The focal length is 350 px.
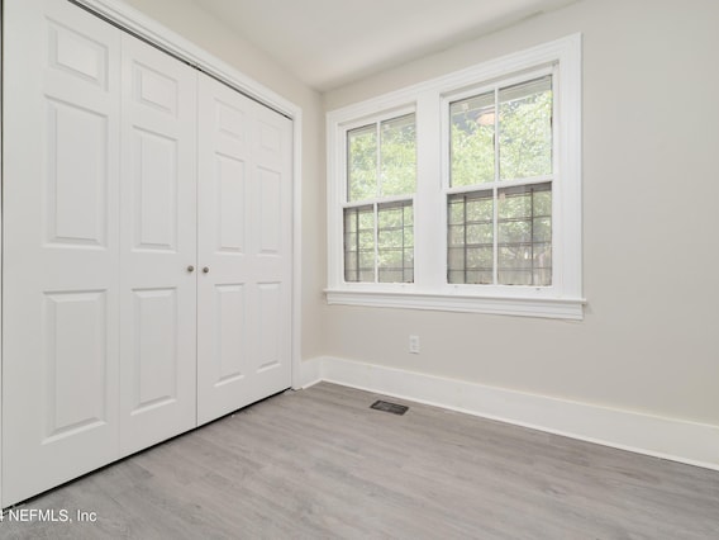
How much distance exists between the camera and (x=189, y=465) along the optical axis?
172cm

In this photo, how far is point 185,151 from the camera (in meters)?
2.03

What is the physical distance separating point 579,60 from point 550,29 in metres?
0.28

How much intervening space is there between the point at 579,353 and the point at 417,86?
2.10 m

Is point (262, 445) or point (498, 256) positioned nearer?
point (262, 445)

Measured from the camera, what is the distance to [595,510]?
138 centimetres

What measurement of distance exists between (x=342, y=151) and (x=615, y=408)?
2624mm

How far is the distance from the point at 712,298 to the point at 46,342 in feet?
10.1

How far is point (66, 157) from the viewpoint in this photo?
1563 millimetres

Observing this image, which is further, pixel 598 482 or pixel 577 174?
pixel 577 174

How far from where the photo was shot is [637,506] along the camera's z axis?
4.59 ft

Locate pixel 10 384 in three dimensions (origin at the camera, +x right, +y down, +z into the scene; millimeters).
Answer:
(-1398, 461, 1407)

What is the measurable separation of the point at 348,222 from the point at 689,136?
2193mm

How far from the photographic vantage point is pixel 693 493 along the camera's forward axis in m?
1.47

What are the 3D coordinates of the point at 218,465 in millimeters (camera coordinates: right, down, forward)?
(-694, 965, 1715)

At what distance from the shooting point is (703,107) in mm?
1699

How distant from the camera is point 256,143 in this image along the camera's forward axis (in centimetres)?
248

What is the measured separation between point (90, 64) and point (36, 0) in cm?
25

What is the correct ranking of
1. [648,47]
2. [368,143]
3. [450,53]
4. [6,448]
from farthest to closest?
[368,143] > [450,53] > [648,47] > [6,448]

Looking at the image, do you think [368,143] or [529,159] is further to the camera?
[368,143]

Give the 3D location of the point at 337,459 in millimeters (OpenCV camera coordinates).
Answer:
(-111, 968, 1770)

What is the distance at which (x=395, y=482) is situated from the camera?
1.58 meters

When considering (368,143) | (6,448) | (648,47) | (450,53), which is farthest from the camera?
(368,143)
